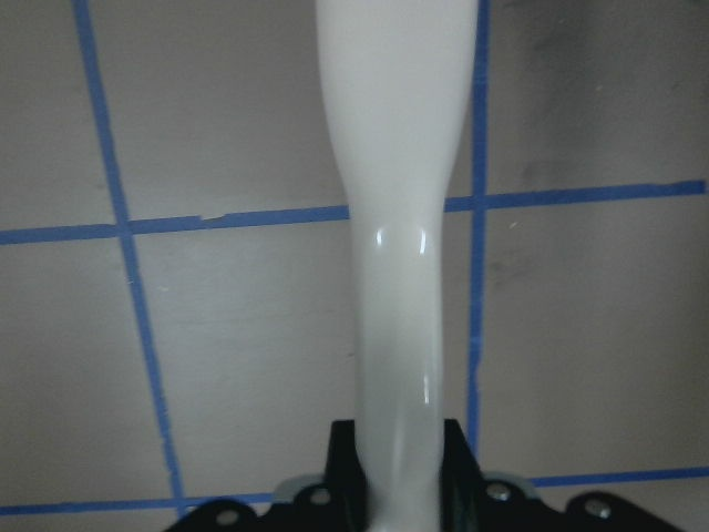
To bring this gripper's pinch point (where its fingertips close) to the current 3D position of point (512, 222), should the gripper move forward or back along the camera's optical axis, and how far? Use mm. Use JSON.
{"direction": "forward", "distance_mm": 194}

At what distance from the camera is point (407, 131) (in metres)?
0.132

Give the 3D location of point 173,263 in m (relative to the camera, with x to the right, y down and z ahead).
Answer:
(-0.133, 0.000, 0.363)

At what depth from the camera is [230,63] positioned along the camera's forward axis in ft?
1.049

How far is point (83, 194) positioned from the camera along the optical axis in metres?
0.346

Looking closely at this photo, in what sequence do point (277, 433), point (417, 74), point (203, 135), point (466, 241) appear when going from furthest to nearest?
point (277, 433) > point (466, 241) > point (203, 135) > point (417, 74)

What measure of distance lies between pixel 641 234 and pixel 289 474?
0.329 metres

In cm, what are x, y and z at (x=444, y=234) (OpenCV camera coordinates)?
(5.8, -2.0, 35.7)

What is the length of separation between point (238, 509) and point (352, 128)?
94 mm

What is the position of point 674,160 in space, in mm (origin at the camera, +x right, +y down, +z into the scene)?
(208, -68, 340)

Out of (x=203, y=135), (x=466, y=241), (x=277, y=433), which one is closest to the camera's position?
(x=203, y=135)

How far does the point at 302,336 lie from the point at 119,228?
150 millimetres

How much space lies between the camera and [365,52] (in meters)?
0.130

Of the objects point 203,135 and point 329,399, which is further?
point 329,399

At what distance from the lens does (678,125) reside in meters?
0.333

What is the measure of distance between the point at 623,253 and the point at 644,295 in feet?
0.126

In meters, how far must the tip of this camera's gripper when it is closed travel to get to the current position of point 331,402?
0.250

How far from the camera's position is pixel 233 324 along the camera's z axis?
1.243ft

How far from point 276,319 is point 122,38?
0.209 metres

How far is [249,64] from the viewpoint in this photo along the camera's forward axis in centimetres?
32.0

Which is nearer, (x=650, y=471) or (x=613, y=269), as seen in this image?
(x=613, y=269)

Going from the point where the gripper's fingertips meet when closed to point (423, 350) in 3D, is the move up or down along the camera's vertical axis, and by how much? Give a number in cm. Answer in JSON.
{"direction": "up", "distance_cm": 3.7}

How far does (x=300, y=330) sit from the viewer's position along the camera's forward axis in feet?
1.250

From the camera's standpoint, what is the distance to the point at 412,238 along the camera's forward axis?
0.440 ft

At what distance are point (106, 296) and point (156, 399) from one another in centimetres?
9.1

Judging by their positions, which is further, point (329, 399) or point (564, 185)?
point (329, 399)

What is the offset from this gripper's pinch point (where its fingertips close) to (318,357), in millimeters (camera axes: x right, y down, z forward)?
(-43, 12, 229)
